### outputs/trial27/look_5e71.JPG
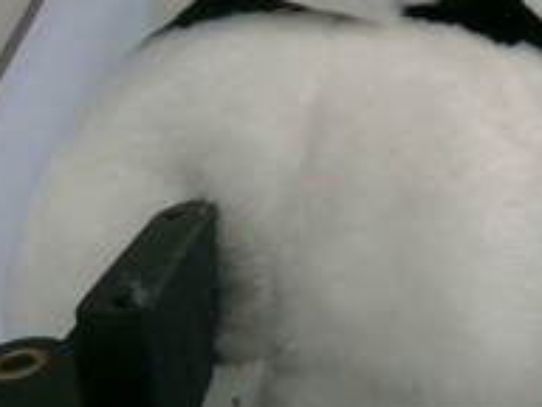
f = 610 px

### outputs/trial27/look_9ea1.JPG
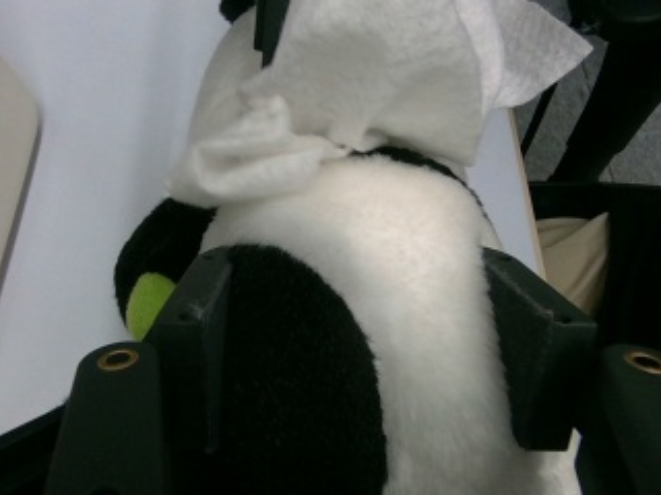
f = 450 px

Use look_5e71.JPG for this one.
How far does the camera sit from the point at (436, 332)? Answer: 0.085 m.
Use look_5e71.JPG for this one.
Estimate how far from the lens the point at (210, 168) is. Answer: 0.107 m.
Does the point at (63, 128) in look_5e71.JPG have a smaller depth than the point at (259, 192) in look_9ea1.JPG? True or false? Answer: False.
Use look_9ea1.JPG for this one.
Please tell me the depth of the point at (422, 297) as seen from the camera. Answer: 0.085 m.
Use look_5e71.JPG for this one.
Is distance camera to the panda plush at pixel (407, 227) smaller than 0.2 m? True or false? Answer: True.
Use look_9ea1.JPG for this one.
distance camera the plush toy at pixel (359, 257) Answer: 0.087 m.
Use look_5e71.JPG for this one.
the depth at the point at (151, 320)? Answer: 0.070 m.
